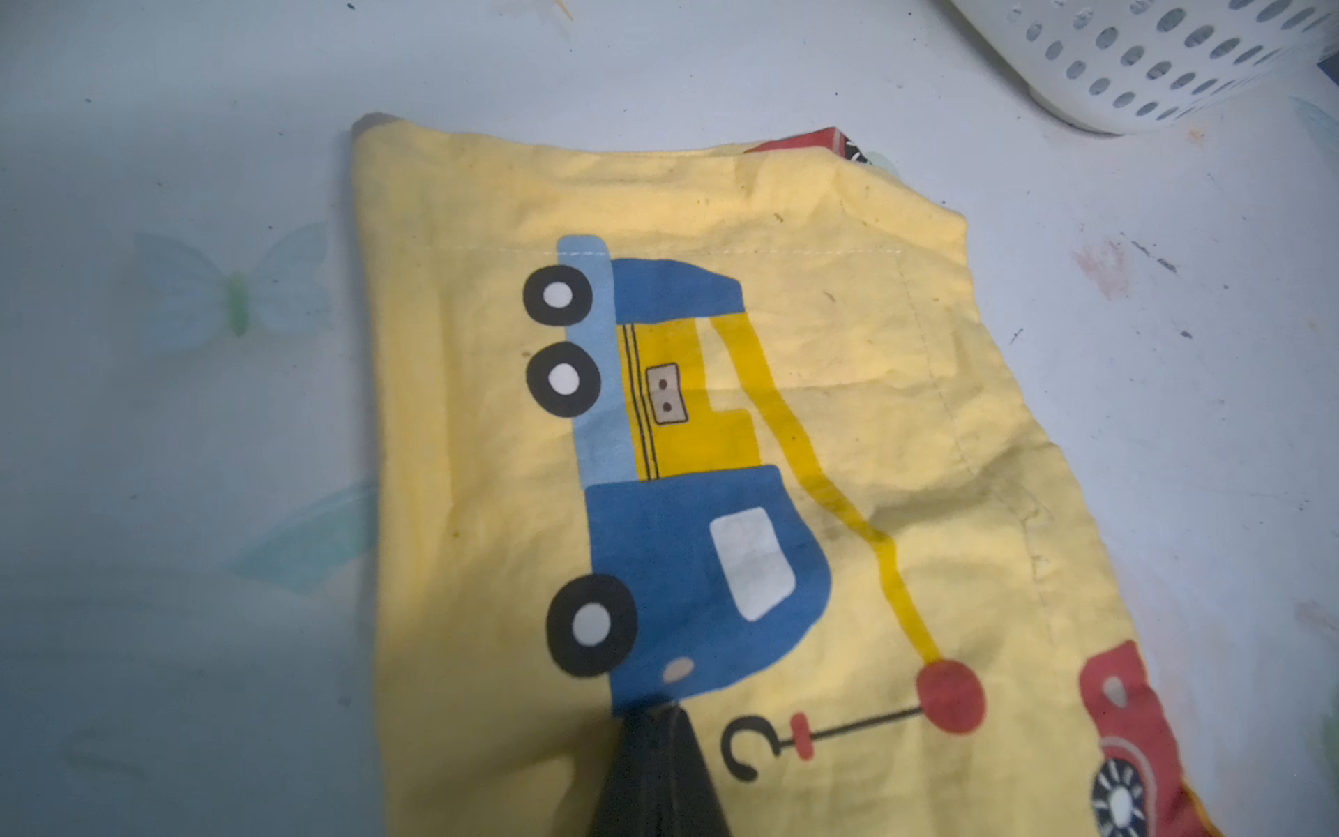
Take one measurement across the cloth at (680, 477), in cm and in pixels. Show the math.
True size ≈ 18.2 cm
Endpoints: (381, 477), (1072, 477)
Apparent size = 1072 - 381 = 691 px
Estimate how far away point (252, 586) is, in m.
0.093
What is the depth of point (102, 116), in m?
0.116
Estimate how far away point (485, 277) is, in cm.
11.8
